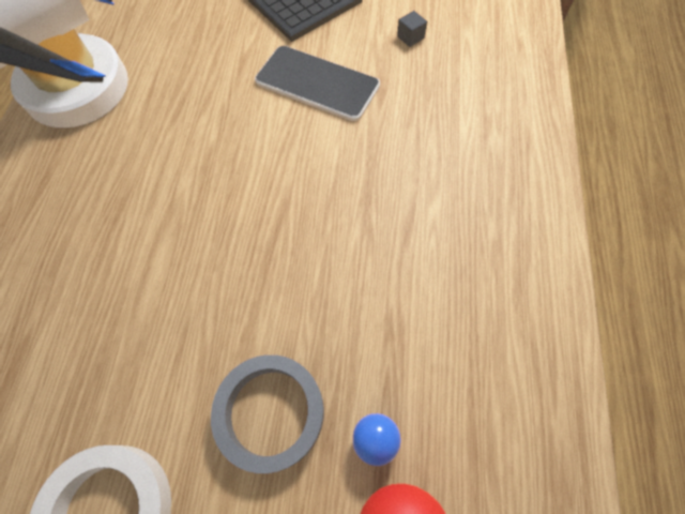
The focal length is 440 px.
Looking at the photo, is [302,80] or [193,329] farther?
[302,80]

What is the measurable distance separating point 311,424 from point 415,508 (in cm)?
11.1

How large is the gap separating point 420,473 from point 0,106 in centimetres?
178.9

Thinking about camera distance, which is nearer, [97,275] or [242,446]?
[242,446]

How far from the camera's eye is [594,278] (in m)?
1.183

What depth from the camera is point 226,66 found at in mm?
605

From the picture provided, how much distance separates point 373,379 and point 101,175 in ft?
1.339

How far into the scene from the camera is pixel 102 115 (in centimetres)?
56.8

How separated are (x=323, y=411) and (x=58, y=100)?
494mm

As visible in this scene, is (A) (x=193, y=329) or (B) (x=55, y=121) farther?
(B) (x=55, y=121)

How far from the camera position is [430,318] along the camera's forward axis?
0.454 m

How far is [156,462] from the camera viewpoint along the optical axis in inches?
15.89

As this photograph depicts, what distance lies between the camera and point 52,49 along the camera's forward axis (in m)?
0.502

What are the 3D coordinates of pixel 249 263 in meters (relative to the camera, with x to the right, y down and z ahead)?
(-0.102, 0.008, 0.484)

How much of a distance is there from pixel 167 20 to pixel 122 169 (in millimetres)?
263

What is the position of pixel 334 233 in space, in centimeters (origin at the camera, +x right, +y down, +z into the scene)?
(-0.9, -2.6, 49.6)

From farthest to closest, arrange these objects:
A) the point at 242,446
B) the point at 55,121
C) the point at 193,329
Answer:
the point at 55,121
the point at 193,329
the point at 242,446

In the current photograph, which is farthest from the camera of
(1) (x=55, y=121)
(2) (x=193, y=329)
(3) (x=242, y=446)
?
(1) (x=55, y=121)

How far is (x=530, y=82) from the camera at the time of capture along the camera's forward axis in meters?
0.580

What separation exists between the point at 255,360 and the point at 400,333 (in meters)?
0.148

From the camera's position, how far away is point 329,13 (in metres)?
0.624

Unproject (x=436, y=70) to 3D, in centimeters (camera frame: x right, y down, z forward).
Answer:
(12.7, -25.3, 59.3)

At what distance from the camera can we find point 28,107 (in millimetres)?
541
